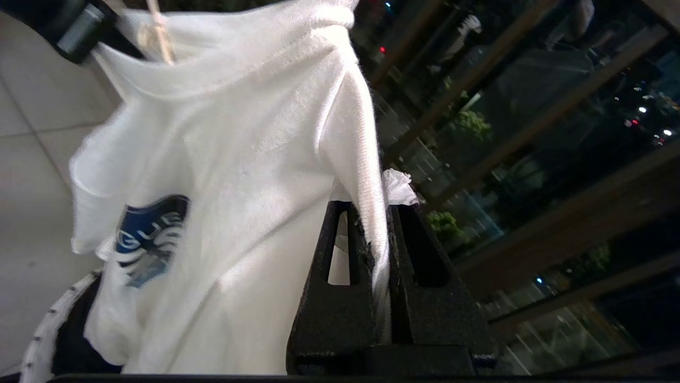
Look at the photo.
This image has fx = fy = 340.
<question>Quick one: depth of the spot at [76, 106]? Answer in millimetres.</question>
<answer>1151 millimetres.</answer>
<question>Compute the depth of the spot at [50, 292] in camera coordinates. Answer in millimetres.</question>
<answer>828 millimetres.</answer>
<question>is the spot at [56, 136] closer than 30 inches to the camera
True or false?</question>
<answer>False.</answer>
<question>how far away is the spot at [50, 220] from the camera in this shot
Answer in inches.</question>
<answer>36 inches.</answer>
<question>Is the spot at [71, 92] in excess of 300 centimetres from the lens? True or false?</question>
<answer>False.</answer>
